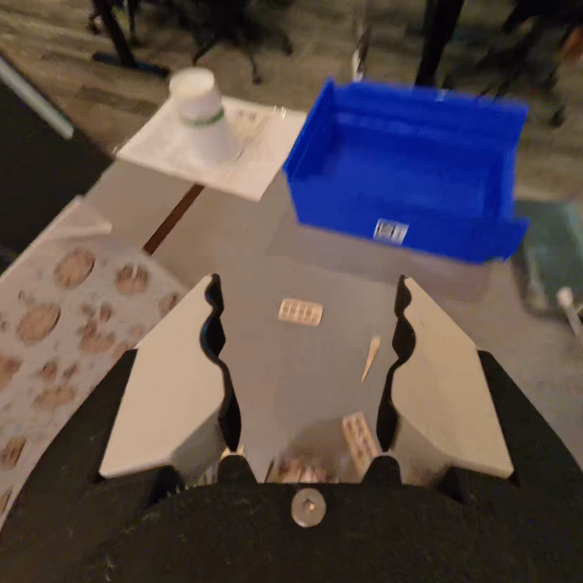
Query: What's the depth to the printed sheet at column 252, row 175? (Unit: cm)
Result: Measured from the camera, the printed sheet at column 252, row 175 is 50.7 cm away.
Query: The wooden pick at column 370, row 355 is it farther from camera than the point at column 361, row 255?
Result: No
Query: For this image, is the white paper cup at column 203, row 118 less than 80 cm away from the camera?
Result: Yes
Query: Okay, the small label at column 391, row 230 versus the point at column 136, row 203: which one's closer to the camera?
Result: For the small label at column 391, row 230 versus the point at column 136, row 203, closer to the camera is the small label at column 391, row 230.
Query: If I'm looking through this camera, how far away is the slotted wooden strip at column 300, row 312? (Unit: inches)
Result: In this image, the depth of the slotted wooden strip at column 300, row 312 is roughly 14.8 in.
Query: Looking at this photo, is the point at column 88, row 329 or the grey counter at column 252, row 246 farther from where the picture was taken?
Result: Of the point at column 88, row 329 and the grey counter at column 252, row 246, the one farther from the camera is the grey counter at column 252, row 246.
